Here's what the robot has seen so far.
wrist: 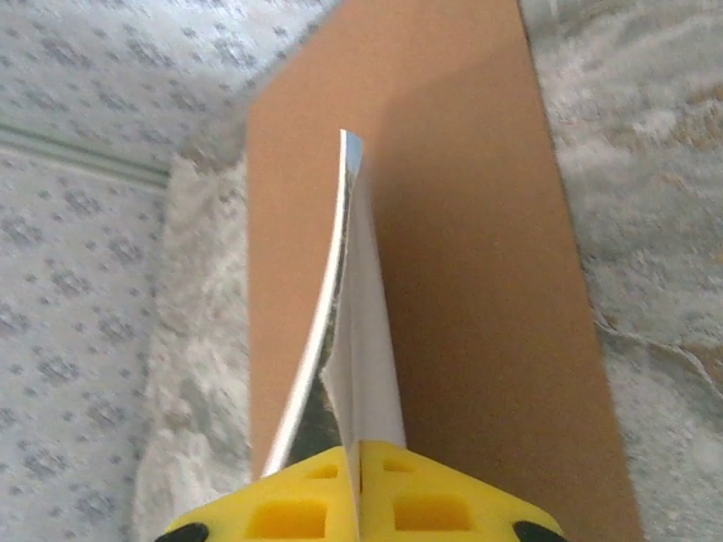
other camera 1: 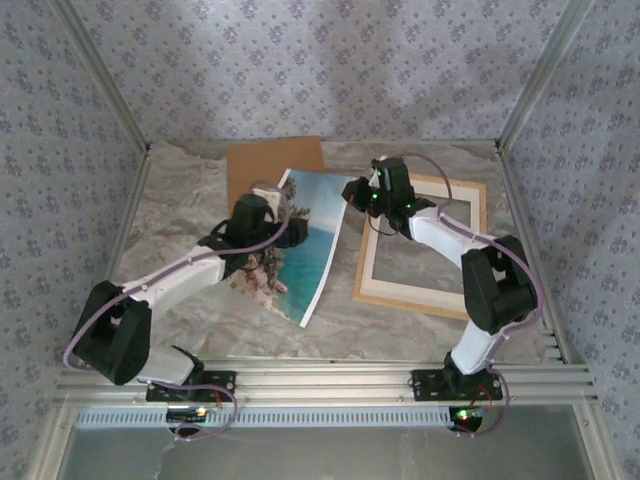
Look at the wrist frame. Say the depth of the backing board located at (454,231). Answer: about 28.6 cm
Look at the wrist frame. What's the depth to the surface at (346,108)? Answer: about 38.9 cm
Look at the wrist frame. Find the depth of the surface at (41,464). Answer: about 60.0 cm
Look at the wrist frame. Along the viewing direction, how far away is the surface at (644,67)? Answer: about 22.1 cm
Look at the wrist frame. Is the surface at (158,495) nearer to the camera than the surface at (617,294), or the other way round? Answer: the surface at (617,294)
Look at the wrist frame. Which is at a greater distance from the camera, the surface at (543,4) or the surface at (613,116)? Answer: the surface at (543,4)
